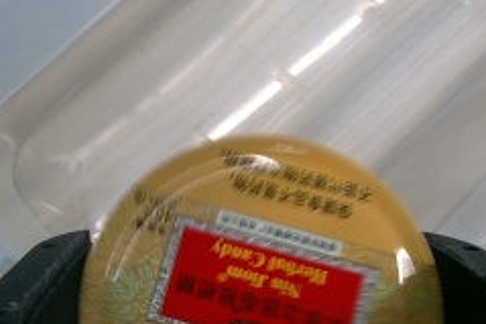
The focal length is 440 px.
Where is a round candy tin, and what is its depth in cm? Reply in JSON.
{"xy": [263, 296], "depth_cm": 7.8}
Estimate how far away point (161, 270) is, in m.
0.08
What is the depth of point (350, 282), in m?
0.08
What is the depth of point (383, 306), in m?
0.08
